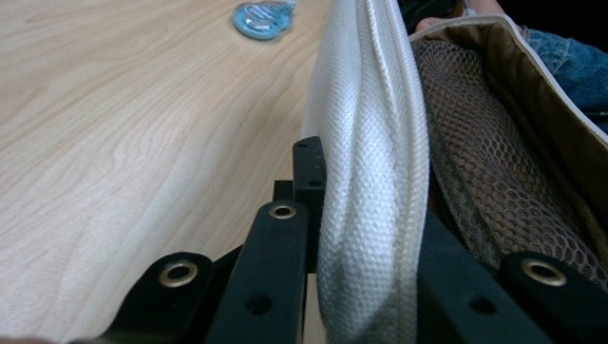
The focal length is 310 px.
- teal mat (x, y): Not in frame.
- sensor-to-white woven wall at (366, 144) distance (inches): 3
